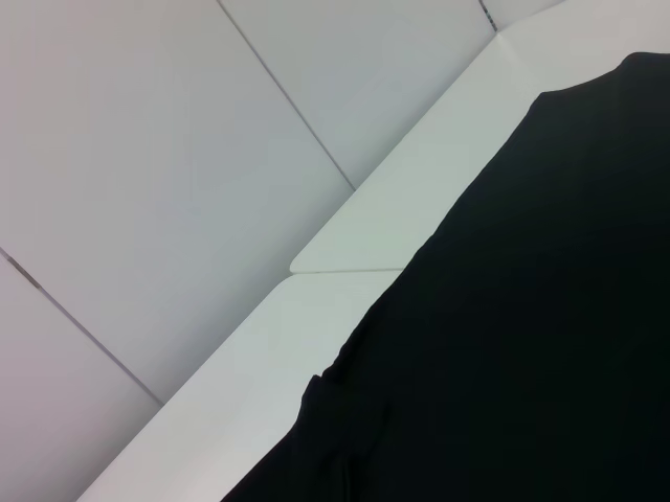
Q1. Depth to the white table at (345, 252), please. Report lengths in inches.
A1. It's roughly 29.3 in from the lens.

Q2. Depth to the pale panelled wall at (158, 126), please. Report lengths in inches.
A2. It's roughly 30.8 in from the lens.

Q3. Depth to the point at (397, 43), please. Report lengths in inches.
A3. It's roughly 38.2 in from the lens.

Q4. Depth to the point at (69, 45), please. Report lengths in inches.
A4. It's roughly 28.5 in from the lens.

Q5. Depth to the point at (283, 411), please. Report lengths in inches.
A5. It's roughly 21.9 in from the lens.

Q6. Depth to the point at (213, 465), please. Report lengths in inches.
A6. It's roughly 22.0 in from the lens.

